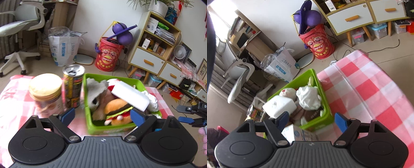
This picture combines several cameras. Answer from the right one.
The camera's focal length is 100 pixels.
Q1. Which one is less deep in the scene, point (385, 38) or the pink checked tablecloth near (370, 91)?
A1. the pink checked tablecloth near (370, 91)

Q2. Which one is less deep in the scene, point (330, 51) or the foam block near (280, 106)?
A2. the foam block near (280, 106)

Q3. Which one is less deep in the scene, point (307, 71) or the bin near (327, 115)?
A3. the bin near (327, 115)

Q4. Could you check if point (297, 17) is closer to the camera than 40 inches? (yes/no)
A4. yes

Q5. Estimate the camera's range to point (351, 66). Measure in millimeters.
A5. 344 millimeters

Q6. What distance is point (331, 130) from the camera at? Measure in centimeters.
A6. 24.8 centimeters

